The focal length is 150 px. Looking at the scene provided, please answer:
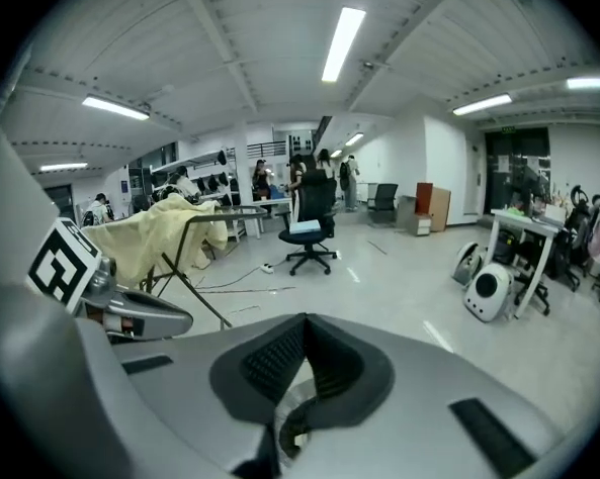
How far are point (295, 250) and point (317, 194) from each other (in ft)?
3.153

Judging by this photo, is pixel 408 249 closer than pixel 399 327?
No

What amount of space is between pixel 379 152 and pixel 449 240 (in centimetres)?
314.1

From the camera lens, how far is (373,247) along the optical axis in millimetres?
2153

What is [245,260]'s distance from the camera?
214.9 centimetres

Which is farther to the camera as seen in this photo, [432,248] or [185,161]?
[185,161]

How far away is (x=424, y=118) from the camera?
1934 millimetres

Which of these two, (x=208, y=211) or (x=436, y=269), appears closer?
(x=208, y=211)

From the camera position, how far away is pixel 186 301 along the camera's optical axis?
51.04 inches

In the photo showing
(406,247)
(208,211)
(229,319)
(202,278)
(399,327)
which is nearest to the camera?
(208,211)

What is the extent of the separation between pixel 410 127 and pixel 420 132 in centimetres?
36.9

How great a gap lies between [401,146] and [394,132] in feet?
1.554

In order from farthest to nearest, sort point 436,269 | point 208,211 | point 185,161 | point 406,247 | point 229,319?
point 185,161, point 406,247, point 436,269, point 229,319, point 208,211

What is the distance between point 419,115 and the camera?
2.019 metres

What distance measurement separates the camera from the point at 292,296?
1.304 meters

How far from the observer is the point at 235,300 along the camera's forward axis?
1300 mm

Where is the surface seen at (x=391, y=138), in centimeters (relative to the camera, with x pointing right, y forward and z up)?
(232.3, 312.5, 263.7)

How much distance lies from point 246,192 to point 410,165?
3.713m

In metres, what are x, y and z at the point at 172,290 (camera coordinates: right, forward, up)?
(-1.520, 1.480, -0.599)

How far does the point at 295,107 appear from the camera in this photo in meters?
2.698

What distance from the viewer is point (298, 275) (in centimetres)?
164.2

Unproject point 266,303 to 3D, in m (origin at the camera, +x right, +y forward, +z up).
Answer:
(-0.291, 1.242, -0.551)

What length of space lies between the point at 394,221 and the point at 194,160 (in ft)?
15.713
